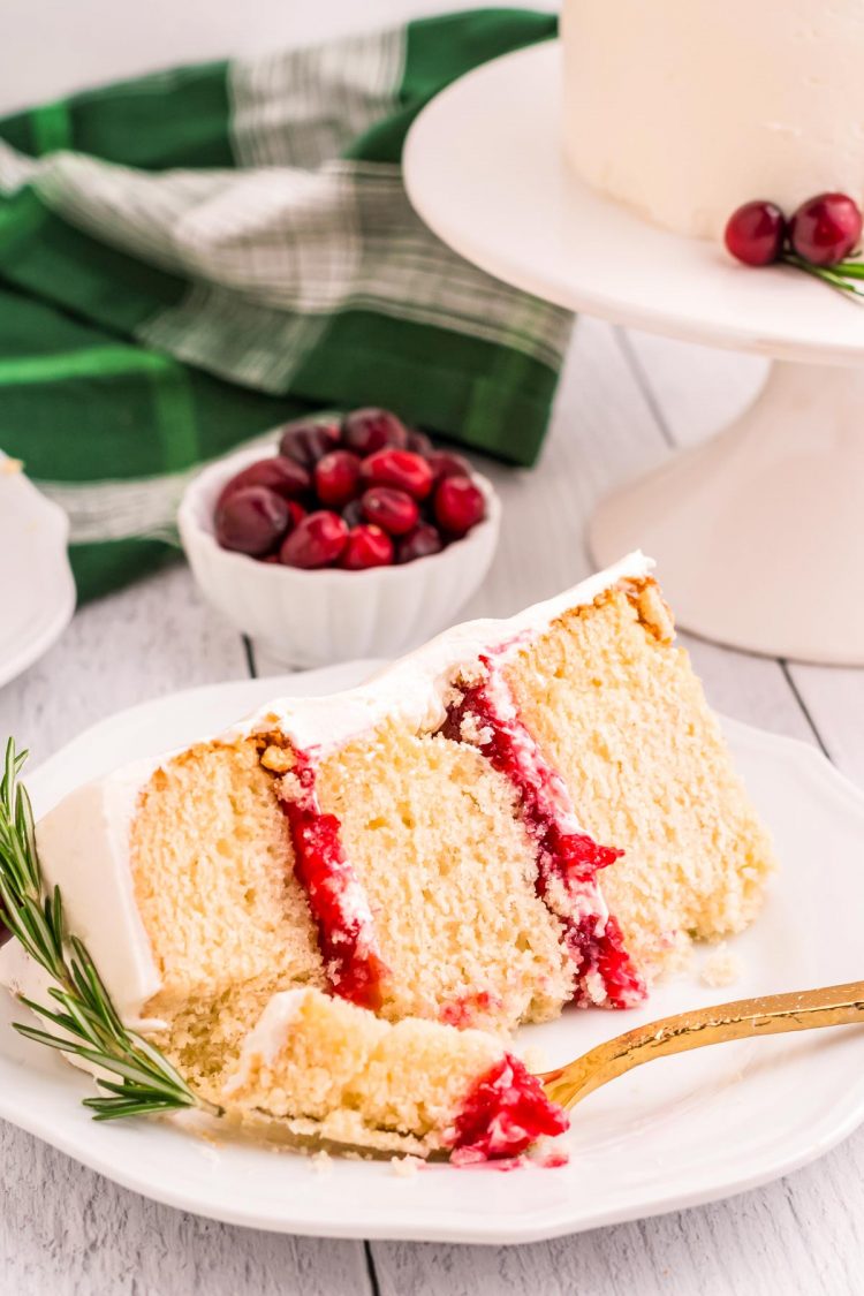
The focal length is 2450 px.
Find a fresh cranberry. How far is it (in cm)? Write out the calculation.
Pixel: (270, 478)
Edges: (222, 486), (308, 474)
Size in pixels = √((308 - 222)² + (486 - 474)²) = 87 px
Real size ≈ 2.2 cm
Distance = focal length · real size / size in pixels = 2450 · 2.2 / 87 = 62.0 cm
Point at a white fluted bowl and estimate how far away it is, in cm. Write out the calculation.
Pixel: (331, 592)
Edges: (190, 563), (465, 600)
Size in pixels = √((465 - 190)² + (600 - 563)²) = 277 px
Real size ≈ 7.3 cm
Distance = focal length · real size / size in pixels = 2450 · 7.3 / 277 = 64.6 cm
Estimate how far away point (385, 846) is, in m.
0.502
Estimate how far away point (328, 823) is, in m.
0.494
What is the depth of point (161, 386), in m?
0.769
